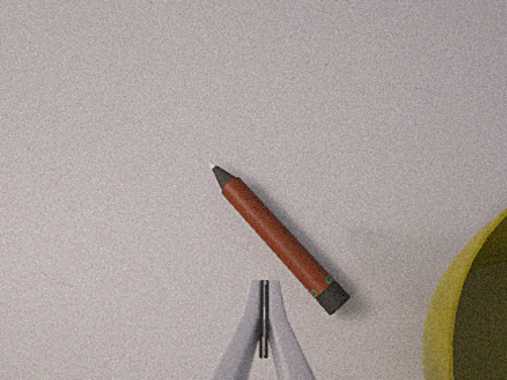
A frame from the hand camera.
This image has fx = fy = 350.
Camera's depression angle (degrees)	67
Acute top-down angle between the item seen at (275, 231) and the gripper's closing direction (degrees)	48
